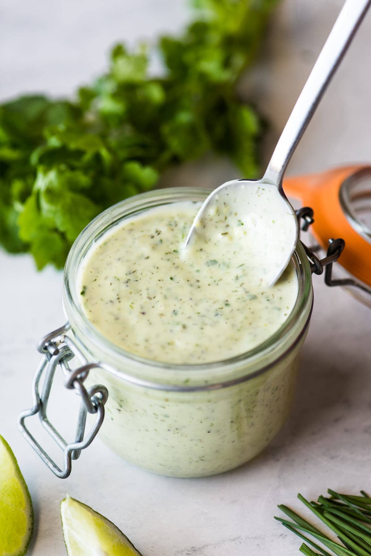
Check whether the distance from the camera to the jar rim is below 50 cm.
Yes
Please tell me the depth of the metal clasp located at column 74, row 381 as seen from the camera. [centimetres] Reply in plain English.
That's 32.9 cm.
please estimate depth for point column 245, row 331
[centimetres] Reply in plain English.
Depth: 34.4 cm.
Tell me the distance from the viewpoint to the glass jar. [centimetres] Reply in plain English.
I'd say 32.9 cm.
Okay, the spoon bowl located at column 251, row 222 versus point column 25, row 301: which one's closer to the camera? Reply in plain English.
The spoon bowl located at column 251, row 222, by the look of it.
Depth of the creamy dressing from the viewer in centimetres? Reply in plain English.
36.0 cm from the camera.
